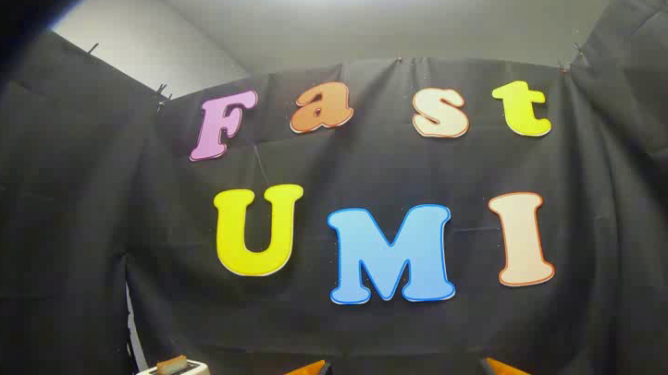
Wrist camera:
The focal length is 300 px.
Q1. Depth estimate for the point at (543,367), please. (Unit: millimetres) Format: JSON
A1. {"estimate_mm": 490}

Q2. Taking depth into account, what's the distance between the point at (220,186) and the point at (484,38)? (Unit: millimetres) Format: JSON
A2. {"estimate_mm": 1930}

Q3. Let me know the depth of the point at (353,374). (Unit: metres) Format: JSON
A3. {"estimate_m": 0.630}

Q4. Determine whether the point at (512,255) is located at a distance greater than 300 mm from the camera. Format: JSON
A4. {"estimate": true}

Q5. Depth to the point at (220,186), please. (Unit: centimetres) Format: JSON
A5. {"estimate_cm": 96.5}

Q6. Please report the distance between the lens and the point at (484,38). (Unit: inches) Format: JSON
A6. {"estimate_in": 66.2}

